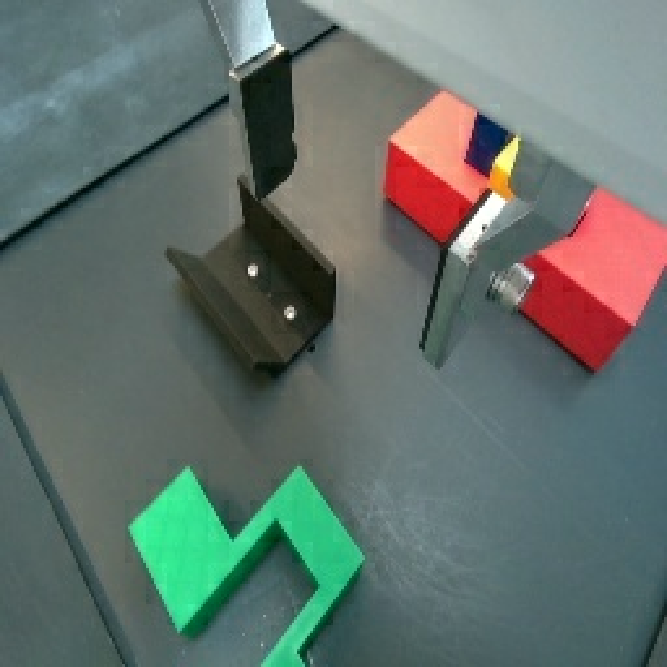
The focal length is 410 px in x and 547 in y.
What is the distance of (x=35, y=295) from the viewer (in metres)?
0.37

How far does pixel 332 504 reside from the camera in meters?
0.29

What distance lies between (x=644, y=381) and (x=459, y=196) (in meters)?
0.19

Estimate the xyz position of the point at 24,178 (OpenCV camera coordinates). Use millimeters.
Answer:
(-297, -114, 396)

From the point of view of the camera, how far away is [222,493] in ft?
0.97

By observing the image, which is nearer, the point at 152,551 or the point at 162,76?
the point at 152,551

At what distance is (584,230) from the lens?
0.33m

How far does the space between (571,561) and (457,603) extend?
8.4cm

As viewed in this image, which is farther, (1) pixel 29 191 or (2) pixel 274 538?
(1) pixel 29 191

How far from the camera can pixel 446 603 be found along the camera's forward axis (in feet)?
0.87

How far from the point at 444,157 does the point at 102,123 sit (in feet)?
1.16

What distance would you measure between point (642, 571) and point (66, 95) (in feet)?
1.91

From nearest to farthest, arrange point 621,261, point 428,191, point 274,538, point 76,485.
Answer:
point 274,538, point 76,485, point 621,261, point 428,191

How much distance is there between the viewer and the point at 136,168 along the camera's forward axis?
17.64 inches

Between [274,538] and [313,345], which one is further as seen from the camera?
[313,345]

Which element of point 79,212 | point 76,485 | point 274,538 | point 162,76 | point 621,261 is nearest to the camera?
point 274,538

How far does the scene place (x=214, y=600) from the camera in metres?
0.25

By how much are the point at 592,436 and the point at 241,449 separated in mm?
272

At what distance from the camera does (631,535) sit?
28.2cm

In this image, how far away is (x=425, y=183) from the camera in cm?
37.5

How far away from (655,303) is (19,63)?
62.4 cm

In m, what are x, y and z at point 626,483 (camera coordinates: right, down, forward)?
(0.222, 0.083, 0.297)

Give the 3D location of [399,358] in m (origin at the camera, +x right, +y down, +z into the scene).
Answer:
(0.062, 0.016, 0.344)
